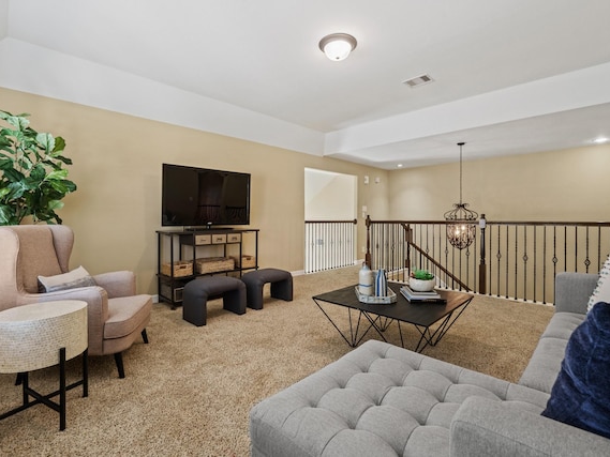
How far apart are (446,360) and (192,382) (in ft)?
6.04

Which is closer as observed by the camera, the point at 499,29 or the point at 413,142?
the point at 499,29

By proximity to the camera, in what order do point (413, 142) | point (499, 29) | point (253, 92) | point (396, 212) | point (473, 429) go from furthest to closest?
point (396, 212), point (413, 142), point (253, 92), point (499, 29), point (473, 429)

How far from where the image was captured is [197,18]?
106 inches

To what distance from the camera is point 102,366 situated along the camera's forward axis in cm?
232

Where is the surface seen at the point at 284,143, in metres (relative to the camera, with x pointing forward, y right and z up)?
(5.56, -0.36, 1.47)

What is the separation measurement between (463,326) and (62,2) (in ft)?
14.6

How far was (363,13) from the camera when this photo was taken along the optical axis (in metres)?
2.64

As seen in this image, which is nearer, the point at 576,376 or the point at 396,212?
the point at 576,376

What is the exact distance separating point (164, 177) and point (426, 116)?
3.78 metres

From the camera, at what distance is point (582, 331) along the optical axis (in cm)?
85

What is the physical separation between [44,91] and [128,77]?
0.85 metres

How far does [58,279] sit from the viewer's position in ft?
7.80

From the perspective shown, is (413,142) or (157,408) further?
(413,142)

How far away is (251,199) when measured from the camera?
203 inches

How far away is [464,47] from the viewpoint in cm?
312

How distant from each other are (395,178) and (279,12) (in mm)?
6159

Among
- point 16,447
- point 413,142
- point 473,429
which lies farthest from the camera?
point 413,142

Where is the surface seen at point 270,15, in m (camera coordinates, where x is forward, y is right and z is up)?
(2.65, -0.29, 1.77)

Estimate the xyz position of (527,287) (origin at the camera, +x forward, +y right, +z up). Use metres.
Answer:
(6.50, 4.52, -1.19)

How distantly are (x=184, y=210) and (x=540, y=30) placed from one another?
412 centimetres

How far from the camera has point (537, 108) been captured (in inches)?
151

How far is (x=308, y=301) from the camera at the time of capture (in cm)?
410
